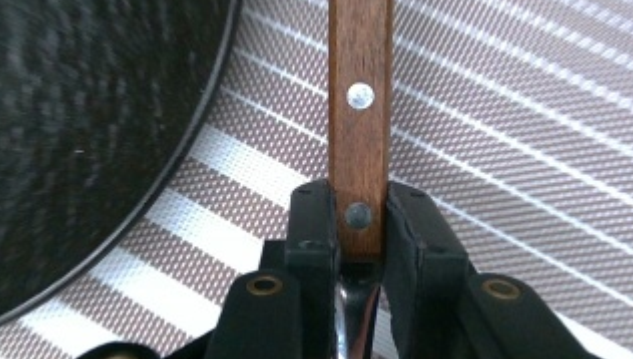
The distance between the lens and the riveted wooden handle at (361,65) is 8cm.
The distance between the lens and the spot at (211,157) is 14cm.
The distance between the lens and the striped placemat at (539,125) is 13cm.
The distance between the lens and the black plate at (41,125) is 13cm.
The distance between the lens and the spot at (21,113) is 13cm.
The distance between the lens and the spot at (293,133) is 14cm.
